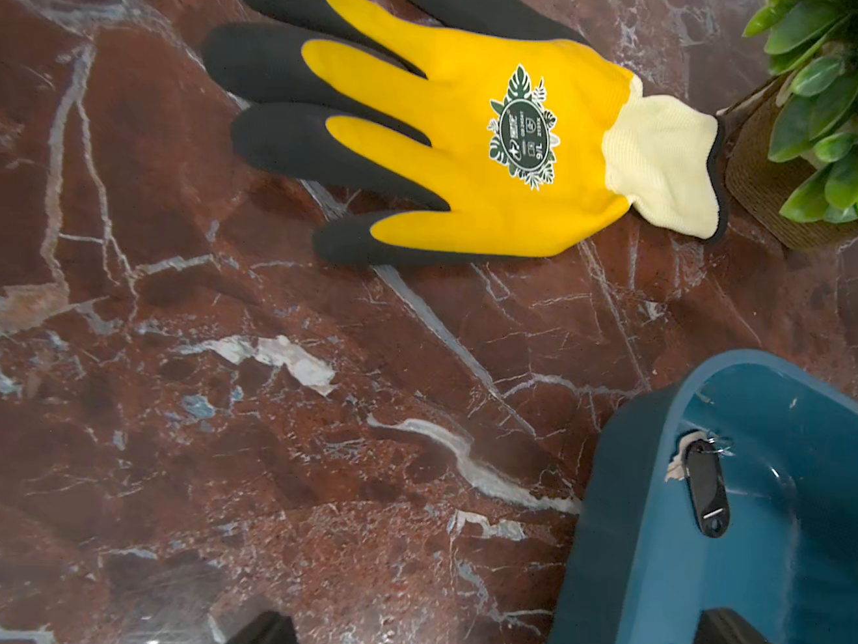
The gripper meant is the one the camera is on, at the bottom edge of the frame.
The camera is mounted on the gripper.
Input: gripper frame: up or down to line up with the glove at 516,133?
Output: up
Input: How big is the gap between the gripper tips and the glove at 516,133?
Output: approx. 18.8 cm
